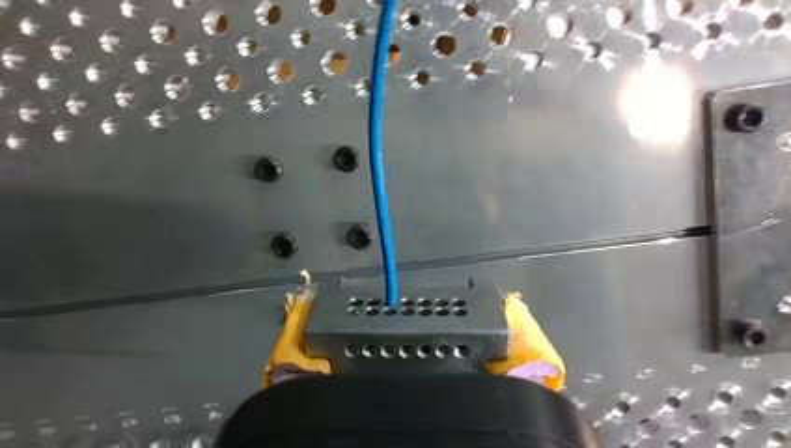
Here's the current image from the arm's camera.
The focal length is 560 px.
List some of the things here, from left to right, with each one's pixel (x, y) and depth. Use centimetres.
1. black bolt: [267, 168]; 21.2 cm
2. black bolt: [284, 245]; 22.1 cm
3. black bolt: [346, 159]; 21.0 cm
4. black bolt: [359, 238]; 21.8 cm
5. black bolt: [739, 118]; 19.2 cm
6. dark metal plate: [750, 137]; 19.6 cm
7. black bolt: [752, 333]; 21.0 cm

